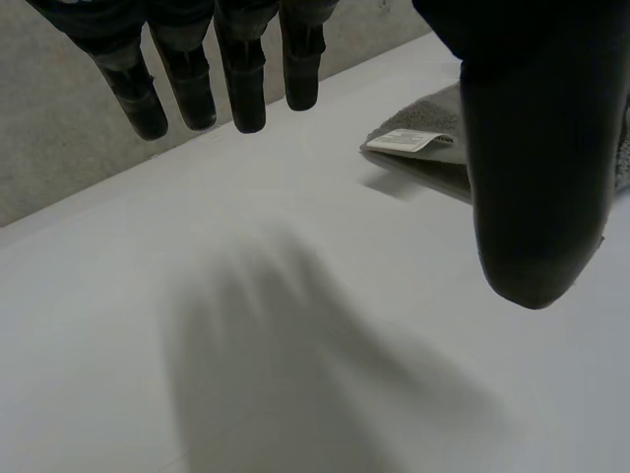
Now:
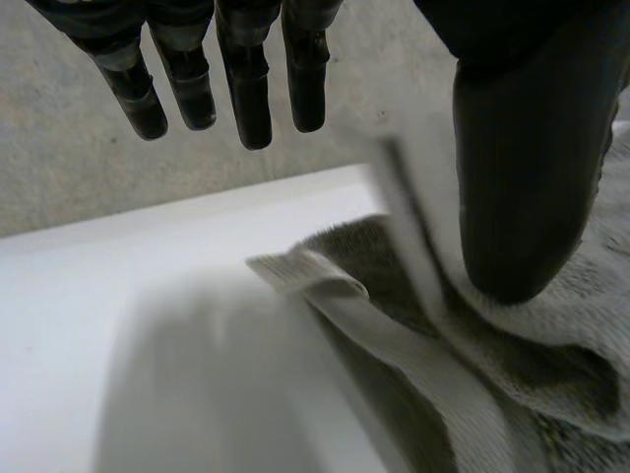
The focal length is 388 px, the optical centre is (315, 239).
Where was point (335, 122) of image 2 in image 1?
[342, 23]
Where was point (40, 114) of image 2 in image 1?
[88, 68]
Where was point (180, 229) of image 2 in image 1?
[244, 147]
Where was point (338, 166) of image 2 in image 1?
[351, 65]
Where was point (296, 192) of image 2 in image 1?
[327, 97]
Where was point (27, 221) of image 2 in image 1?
[101, 169]
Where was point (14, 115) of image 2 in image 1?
[66, 74]
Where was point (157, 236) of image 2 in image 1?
[228, 157]
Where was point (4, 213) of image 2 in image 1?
[82, 165]
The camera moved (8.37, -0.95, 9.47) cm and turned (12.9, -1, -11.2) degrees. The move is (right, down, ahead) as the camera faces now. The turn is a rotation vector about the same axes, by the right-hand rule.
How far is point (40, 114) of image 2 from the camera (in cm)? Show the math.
In image 1: (88, 68)
Lens distortion: small
With the camera's turn undone = (88, 68) rotated by (-12.9, 1, 11.2) degrees = (140, 129)
Parallax in x = 140 − 40 = 100 px
Pixels from centre = 140 − 315 = -175 px
Depth = (focal length × move right − pixels from centre × move ahead) ÷ parallax = (388 × 8.37 − (-175) × 9.47) ÷ 100 = (3247.56 − (-1657.25)) ÷ 100 = 4904.81 ÷ 100 = 49.0 cm
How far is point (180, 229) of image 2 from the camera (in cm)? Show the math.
In image 1: (244, 147)
Lens distortion: small
With the camera's turn undone = (244, 147) rotated by (-12.9, 1, 11.2) degrees = (263, 225)
Parallax in x = 263 − 180 = 83 px
Pixels from centre = 263 − 315 = -52 px
Depth = (focal length × move right − pixels from centre × move ahead) ÷ parallax = (388 × 8.37 − (-52) × 9.47) ÷ 83 = (3247.56 − (-492.44)) ÷ 83 = 3740 ÷ 83 = 45.1 cm
